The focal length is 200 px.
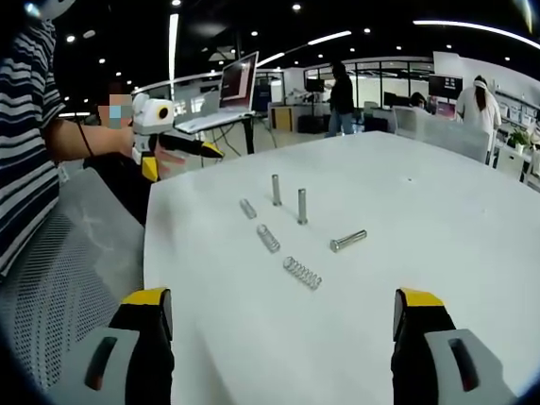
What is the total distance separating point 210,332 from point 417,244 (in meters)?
0.300

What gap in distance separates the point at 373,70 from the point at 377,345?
572.7cm

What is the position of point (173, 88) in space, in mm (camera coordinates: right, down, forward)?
(-2579, -3026, 4221)

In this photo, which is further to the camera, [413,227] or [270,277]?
[413,227]

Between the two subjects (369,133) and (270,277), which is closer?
(270,277)

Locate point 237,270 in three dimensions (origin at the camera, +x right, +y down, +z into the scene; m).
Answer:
(-0.042, 0.087, 0.245)

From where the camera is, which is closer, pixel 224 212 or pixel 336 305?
pixel 336 305

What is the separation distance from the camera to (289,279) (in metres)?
0.223

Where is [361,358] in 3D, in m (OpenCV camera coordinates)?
(0.080, 0.138, 0.123)

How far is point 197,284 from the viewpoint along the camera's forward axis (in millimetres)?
226

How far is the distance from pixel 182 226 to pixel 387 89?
5.455 m

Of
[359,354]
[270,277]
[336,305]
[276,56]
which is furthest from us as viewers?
[276,56]

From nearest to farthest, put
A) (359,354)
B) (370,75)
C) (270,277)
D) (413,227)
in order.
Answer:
1. (359,354)
2. (270,277)
3. (413,227)
4. (370,75)

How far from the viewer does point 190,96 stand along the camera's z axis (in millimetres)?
4459

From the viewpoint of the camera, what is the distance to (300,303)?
0.191 m

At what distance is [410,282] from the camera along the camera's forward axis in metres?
0.183

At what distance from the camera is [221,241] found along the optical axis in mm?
303

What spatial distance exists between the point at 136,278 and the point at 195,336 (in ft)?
0.538

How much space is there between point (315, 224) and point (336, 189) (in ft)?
0.464

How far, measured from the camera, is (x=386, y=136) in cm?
96.1

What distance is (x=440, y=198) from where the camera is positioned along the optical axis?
1.100ft

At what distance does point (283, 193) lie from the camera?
0.428 meters

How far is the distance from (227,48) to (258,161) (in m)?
4.956
